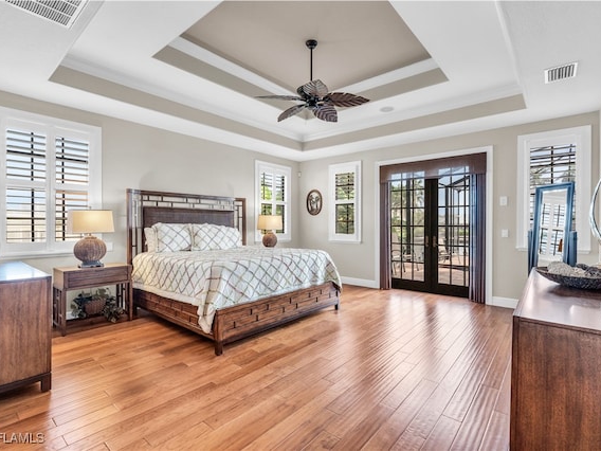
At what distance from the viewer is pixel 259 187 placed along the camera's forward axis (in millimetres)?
6261

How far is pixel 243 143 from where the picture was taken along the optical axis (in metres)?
5.65

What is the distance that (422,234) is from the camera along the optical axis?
5666 millimetres

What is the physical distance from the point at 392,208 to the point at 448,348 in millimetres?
3289

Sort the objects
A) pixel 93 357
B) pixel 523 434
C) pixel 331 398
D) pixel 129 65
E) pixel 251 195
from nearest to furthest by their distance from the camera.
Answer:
pixel 523 434, pixel 331 398, pixel 93 357, pixel 129 65, pixel 251 195

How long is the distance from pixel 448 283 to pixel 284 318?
10.5 feet

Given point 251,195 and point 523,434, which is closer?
point 523,434

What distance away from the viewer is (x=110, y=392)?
2.33m

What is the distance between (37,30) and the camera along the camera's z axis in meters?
2.50

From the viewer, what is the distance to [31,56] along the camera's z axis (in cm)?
286

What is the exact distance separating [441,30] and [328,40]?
1.20 meters

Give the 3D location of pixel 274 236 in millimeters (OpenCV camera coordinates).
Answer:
(-471, 204, 5908)

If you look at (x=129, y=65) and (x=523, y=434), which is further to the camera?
(x=129, y=65)

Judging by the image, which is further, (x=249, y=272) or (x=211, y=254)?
(x=211, y=254)

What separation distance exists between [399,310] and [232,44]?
3948 millimetres

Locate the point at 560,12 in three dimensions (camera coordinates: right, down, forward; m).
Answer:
(1.71, -1.40, 2.06)

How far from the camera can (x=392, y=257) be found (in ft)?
19.5

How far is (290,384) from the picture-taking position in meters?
2.43

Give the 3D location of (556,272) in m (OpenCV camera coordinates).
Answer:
(1.57, 0.29, 1.92)

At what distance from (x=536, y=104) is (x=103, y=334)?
5549mm

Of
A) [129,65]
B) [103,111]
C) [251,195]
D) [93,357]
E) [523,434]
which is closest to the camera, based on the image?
[523,434]

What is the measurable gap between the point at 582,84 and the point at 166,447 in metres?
4.61

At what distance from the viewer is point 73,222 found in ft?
12.0
